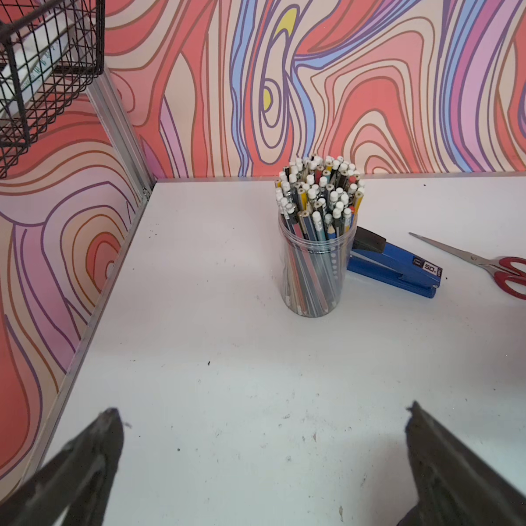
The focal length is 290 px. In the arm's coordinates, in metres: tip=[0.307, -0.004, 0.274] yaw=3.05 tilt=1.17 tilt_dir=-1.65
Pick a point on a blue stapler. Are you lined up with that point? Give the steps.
Blue stapler: at (379, 260)
Where the gripper would land if it went straight down: (274, 491)
Error right in the image ≈ 0.154 m
Error up in the image ≈ 0.236 m
Image right, in the arm's axes = (cos(yaw), sin(yaw)) = (cos(3.05), sin(3.05)) = (-0.996, 0.091)
Image up, in the arm's axes = (-sin(yaw), cos(yaw)) = (-0.091, -0.996)
Move = error right * image right + error up * image up = 0.154 * (-0.996, 0.091) + 0.236 * (-0.091, -0.996) = (-0.175, -0.221) m
New position = tip + move = (0.307, -0.004) + (-0.175, -0.221) = (0.132, -0.225) m
Distance to move = sqrt((-0.175)^2 + (-0.221)^2) = 0.282 m
Lined up (within 0.02 m)? 0.282 >= 0.02, so no
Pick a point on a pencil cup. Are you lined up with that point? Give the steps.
Pencil cup: at (312, 260)
Where the gripper would land if it went straight down: (274, 491)
Error right in the image ≈ 0.049 m
Error up in the image ≈ 0.179 m
Image right, in the arm's axes = (cos(yaw), sin(yaw)) = (cos(3.05), sin(3.05)) = (-0.996, 0.091)
Image up, in the arm's axes = (-sin(yaw), cos(yaw)) = (-0.091, -0.996)
Move = error right * image right + error up * image up = 0.049 * (-0.996, 0.091) + 0.179 * (-0.091, -0.996) = (-0.065, -0.174) m
New position = tip + move = (0.307, -0.004) + (-0.065, -0.174) = (0.242, -0.178) m
Distance to move = sqrt((-0.065)^2 + (-0.174)^2) = 0.186 m
Lined up (within 0.02 m)? 0.186 >= 0.02, so no
